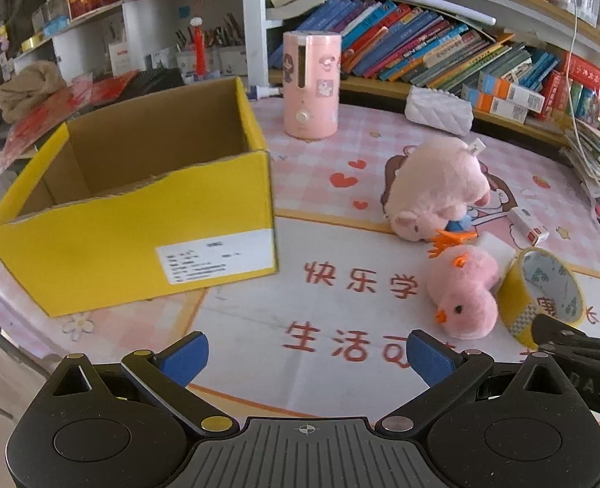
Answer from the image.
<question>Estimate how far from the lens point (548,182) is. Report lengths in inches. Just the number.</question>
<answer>16.1</answer>
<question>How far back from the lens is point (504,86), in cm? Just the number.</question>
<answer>46.4</answer>
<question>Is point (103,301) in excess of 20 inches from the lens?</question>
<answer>nope</answer>
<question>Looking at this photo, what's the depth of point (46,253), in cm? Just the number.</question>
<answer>18.5</answer>
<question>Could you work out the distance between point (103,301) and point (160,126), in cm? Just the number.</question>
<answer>23.1</answer>
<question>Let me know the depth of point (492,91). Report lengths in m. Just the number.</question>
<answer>0.484</answer>
